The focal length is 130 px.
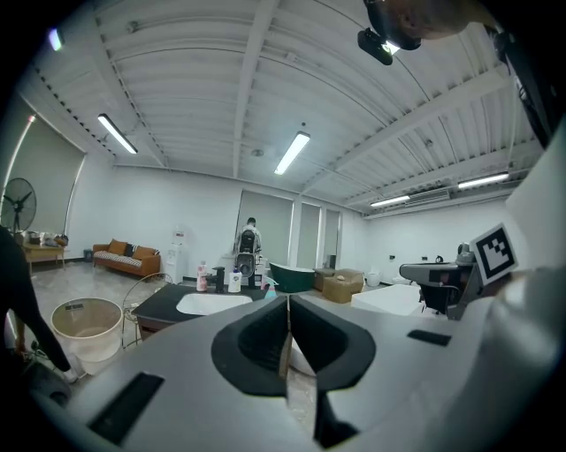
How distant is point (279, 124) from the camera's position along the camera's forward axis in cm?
172.0

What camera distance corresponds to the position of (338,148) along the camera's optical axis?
6.792 ft

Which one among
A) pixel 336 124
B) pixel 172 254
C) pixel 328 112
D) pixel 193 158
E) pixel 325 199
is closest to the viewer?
pixel 328 112

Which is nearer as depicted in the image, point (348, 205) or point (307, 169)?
point (307, 169)

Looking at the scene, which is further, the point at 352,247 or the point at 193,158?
the point at 352,247

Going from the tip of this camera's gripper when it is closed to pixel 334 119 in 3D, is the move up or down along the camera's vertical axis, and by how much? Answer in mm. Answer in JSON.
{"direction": "up", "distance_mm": 1541}

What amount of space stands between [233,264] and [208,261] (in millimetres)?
782

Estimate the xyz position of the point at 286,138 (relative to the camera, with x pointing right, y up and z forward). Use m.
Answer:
(0.043, 1.495, 1.998)

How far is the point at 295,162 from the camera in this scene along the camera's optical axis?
106.00 inches

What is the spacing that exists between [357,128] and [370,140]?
12.09 inches

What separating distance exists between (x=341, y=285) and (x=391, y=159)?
2.70 metres

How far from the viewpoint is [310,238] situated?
13.522 ft

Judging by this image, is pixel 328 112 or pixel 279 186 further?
pixel 279 186

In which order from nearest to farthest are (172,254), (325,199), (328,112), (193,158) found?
(328,112) < (172,254) < (193,158) < (325,199)

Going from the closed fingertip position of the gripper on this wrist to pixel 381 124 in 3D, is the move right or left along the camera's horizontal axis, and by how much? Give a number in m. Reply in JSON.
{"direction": "right", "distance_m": 1.348}

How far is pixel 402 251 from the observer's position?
11.555 ft

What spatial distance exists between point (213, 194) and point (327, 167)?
283.1 centimetres

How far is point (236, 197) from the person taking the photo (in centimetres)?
339.0

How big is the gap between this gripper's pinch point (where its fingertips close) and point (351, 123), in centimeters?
224.9

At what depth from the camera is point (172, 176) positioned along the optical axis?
9.044 feet

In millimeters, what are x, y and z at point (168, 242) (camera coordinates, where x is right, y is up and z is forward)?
(-2812, -377, 2633)

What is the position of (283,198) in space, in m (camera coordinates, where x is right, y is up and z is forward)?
(-0.029, 0.860, 3.927)

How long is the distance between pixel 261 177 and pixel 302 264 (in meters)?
2.80

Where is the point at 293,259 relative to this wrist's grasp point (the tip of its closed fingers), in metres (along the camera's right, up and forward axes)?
(0.246, -0.911, 3.684)

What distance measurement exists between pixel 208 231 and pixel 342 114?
3531 mm

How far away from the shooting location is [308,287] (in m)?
3.28

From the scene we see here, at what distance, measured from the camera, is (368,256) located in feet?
15.49
